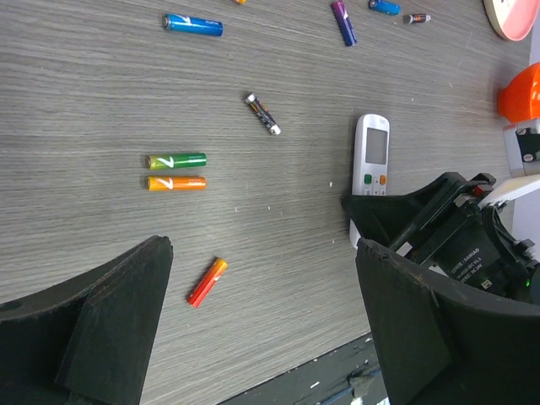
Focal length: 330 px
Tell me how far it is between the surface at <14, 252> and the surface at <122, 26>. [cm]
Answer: Around 15.7 cm, point to point.
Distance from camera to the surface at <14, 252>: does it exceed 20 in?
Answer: No.
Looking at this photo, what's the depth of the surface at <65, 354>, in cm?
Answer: The surface at <65, 354> sits about 7.2 cm away.
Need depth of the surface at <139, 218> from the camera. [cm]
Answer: 23.6 cm, roughly.
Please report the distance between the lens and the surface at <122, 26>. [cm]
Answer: The camera is 21.5 cm from the surface at <122, 26>.
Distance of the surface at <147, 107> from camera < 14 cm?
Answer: No.
